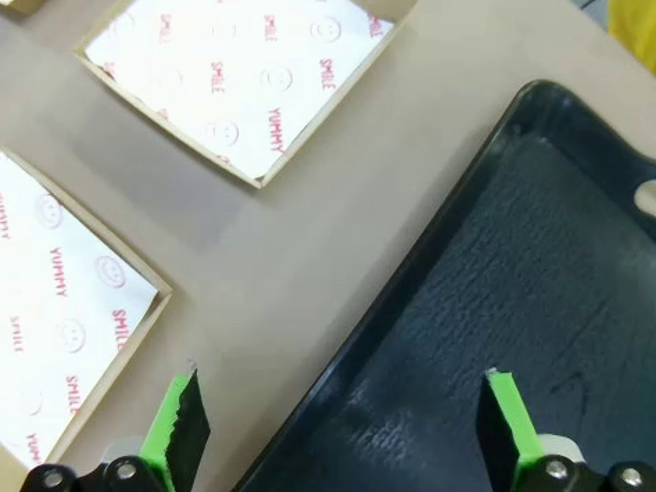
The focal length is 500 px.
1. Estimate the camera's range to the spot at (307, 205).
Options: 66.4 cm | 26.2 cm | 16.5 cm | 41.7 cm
26.2 cm
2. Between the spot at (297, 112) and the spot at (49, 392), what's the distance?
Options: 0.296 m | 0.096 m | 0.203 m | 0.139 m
0.203 m
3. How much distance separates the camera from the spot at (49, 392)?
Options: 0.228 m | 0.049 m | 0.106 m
0.228 m
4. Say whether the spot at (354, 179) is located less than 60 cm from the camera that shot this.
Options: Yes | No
Yes
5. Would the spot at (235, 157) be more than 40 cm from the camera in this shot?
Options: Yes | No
No
